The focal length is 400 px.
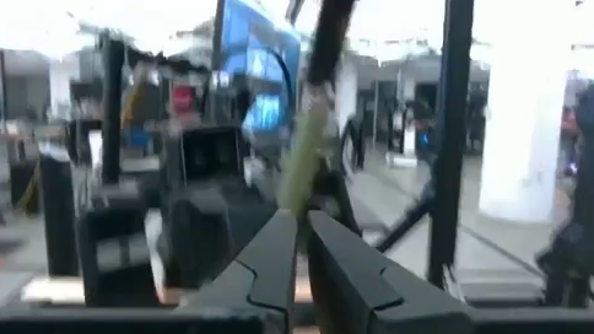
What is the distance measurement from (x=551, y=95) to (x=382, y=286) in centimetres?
489.4

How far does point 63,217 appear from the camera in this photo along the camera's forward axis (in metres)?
1.802

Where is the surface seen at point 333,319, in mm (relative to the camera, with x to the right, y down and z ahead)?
(7, 30, 79)

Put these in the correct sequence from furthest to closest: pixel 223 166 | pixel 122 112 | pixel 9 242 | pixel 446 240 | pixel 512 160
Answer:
pixel 512 160 > pixel 9 242 > pixel 122 112 > pixel 446 240 > pixel 223 166

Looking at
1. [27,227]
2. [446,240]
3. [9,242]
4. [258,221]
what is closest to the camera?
[258,221]

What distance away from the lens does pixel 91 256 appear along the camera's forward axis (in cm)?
21.2

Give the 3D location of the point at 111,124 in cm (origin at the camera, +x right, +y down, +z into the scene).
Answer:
(-49.2, -11.2, 101.1)

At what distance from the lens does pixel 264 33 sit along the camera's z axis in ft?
3.563

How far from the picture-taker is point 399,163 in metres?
5.111

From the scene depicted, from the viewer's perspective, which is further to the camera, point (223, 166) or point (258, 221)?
point (223, 166)

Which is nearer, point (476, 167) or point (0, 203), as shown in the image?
point (0, 203)

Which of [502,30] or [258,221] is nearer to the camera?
[258,221]

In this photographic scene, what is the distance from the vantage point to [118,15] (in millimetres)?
3819

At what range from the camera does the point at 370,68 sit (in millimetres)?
4853

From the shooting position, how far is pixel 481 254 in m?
3.444

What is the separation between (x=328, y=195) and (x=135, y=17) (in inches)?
164.50

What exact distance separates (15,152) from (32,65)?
0.968 metres

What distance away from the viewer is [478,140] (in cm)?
494.8

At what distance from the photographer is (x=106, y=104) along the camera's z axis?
1.001 metres

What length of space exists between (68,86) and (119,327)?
4.829m

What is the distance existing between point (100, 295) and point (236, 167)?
0.412ft

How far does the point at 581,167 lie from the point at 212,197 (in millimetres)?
679

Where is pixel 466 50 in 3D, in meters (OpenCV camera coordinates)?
(0.257, -0.177, 0.621)
